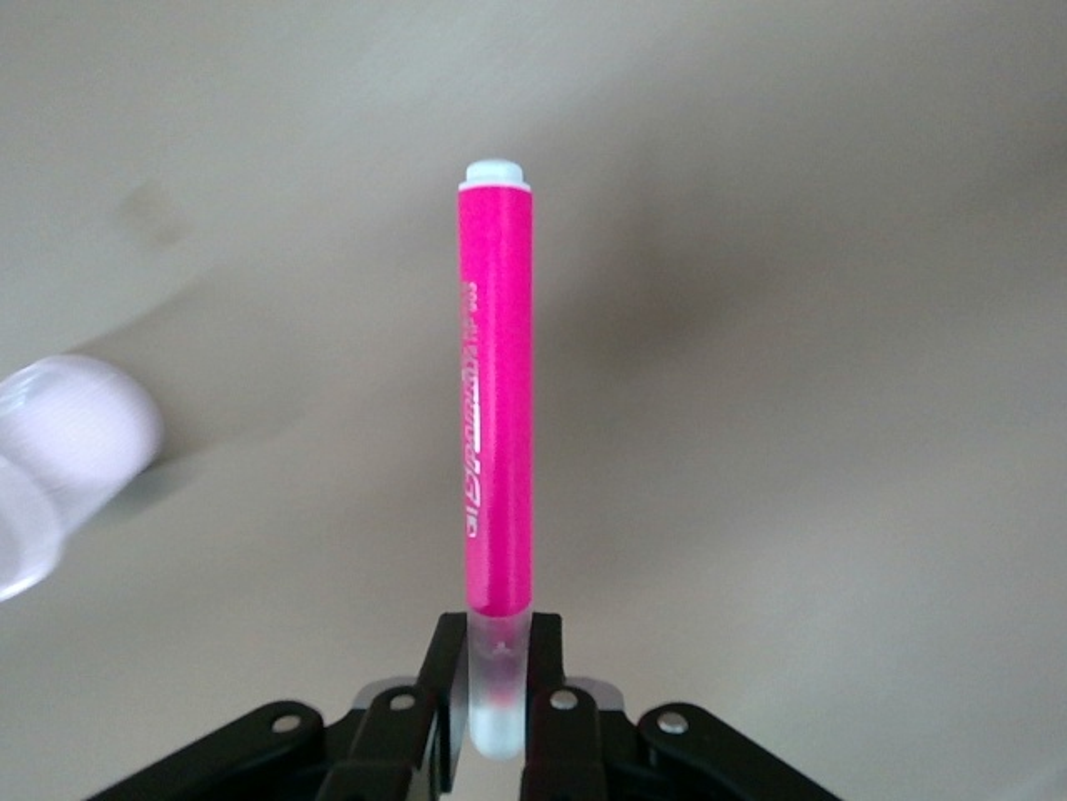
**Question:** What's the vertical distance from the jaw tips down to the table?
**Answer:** approximately 20.8cm

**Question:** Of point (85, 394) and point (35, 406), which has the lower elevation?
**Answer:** point (85, 394)

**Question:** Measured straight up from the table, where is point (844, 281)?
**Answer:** approximately 0.0cm

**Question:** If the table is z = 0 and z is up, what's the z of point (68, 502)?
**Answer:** approximately 7.1cm

